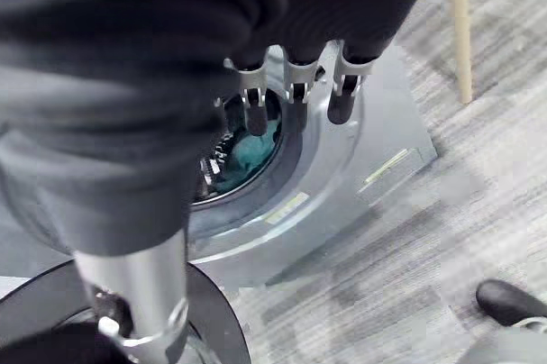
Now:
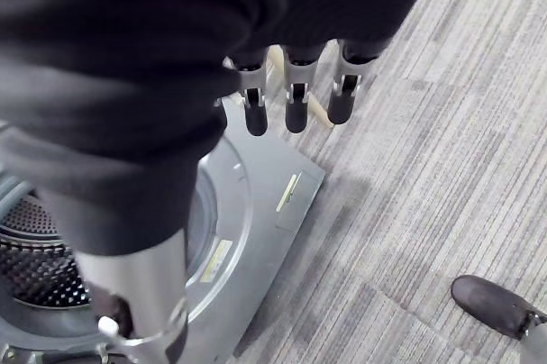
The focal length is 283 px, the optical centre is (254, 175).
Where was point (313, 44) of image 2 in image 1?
on the gripper
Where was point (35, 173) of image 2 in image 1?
on the gripper
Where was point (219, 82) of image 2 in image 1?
on the gripper
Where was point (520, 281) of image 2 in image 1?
out of view
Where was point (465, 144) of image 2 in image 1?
out of view
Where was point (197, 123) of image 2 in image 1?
on the gripper
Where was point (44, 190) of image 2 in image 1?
on the gripper
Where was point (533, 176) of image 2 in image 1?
out of view
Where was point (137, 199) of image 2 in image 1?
on the gripper
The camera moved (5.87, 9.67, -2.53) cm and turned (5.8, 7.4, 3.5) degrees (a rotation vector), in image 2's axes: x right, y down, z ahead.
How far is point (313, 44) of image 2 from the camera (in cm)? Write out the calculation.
Match in image 1: it moves with the camera, so can't triangulate
Depth by eye ≈ 9.3 cm
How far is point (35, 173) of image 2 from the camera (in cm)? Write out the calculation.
Match in image 1: it moves with the camera, so can't triangulate
Depth by eye ≈ 5.6 cm
